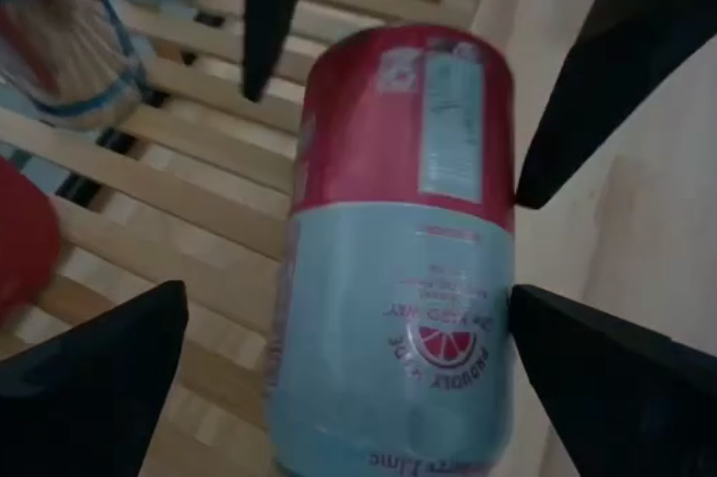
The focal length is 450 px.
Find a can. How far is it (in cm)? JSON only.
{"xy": [406, 226], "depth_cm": 9.9}
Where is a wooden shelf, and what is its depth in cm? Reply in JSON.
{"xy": [177, 184], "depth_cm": 18.2}
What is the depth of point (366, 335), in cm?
9.3
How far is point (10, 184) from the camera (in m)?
0.150
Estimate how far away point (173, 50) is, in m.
0.219
